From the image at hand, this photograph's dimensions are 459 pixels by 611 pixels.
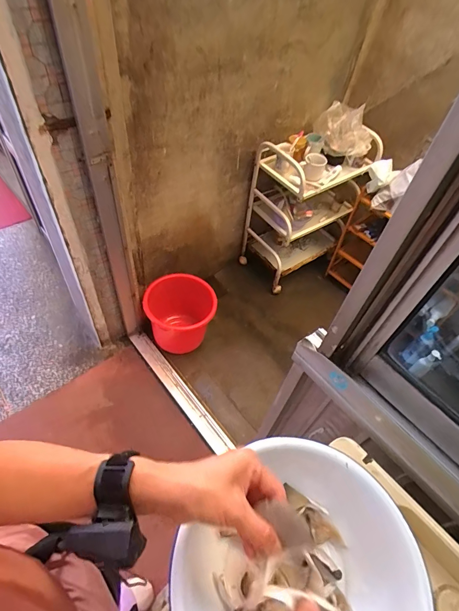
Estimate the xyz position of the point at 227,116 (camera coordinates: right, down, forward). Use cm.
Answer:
(-0.7, -76.8, 138.0)

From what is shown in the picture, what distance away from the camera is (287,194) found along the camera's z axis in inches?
78.57

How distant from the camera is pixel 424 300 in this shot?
42.9 cm

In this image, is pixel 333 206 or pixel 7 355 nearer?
pixel 7 355

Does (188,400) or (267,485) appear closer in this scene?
(267,485)

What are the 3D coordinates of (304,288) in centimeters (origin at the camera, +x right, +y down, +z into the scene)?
(46.6, -10.9, 210.9)

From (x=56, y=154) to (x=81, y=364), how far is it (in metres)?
1.034

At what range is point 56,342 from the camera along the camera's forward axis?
1.670m

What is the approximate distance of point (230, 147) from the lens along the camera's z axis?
151.2 cm

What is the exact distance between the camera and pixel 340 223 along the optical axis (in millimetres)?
2045

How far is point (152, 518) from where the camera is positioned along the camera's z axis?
127.3cm

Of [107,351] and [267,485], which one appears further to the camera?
[107,351]

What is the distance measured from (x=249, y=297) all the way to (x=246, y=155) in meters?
0.813

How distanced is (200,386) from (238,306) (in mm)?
593

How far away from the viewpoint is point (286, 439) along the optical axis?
483mm

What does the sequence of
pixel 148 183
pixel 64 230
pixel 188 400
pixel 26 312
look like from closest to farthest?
pixel 64 230
pixel 148 183
pixel 188 400
pixel 26 312

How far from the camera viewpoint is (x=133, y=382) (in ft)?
5.147

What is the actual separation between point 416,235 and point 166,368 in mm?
1398

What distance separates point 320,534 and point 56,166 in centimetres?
103.0

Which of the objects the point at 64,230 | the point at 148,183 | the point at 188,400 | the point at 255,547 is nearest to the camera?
the point at 255,547

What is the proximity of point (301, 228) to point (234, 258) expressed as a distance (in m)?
0.518

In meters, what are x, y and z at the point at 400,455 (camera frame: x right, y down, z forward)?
(0.264, 0.233, 0.526)

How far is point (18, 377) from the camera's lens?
154.1cm
